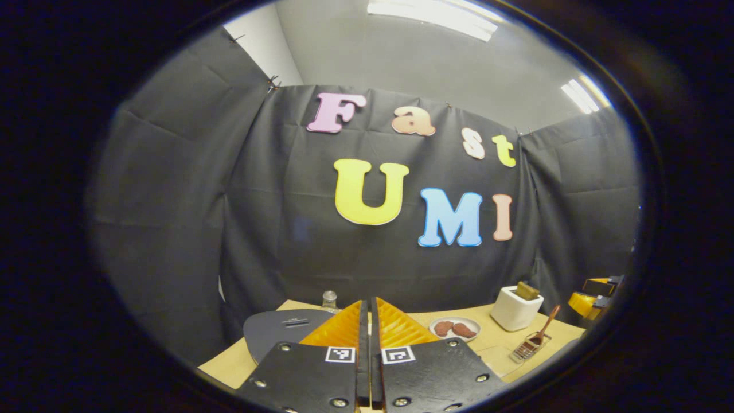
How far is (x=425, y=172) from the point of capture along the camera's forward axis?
920 mm

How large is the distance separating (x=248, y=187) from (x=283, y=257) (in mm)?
415

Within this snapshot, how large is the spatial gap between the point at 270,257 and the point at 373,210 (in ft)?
1.790

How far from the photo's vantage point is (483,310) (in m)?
0.669

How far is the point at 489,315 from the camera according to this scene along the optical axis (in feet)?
1.955

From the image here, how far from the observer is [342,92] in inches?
39.21

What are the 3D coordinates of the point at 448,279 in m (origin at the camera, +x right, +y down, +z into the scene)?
(0.436, 0.421, 0.848)

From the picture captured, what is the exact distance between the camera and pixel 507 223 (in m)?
0.917

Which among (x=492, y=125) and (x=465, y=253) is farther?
(x=492, y=125)

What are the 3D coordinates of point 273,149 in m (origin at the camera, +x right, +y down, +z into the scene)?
(-0.495, -0.366, 0.827)

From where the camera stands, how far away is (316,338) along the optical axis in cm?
7.8

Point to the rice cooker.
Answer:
(284, 332)

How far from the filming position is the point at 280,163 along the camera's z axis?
2.717ft

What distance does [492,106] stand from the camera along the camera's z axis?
1493mm

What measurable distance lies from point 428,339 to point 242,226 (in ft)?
2.909

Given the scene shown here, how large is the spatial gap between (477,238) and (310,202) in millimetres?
914

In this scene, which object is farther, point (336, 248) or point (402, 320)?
point (336, 248)

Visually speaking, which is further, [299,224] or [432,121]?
[432,121]
